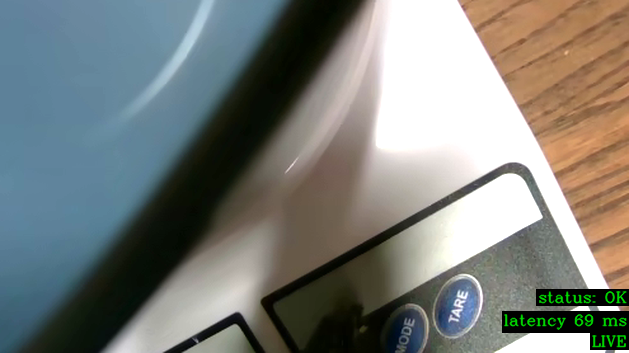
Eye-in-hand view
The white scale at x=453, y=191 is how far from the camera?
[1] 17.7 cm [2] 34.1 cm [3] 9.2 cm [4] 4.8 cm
3
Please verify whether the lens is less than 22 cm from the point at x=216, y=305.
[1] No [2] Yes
2
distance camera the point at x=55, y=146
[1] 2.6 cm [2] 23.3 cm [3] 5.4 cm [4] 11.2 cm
4
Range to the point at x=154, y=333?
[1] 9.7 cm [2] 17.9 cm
1
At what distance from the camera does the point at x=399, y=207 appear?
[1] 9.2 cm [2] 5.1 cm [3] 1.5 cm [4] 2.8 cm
1
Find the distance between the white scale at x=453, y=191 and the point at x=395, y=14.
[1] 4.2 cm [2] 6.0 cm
1
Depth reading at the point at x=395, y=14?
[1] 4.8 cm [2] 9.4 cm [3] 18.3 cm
2
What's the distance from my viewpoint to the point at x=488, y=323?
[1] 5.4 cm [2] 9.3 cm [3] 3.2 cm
2
